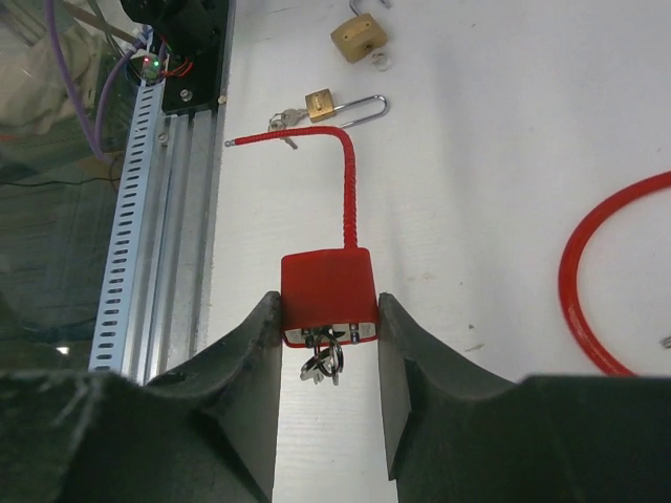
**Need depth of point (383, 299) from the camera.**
138 mm

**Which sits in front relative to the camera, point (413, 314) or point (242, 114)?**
point (413, 314)

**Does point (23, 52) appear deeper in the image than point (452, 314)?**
yes

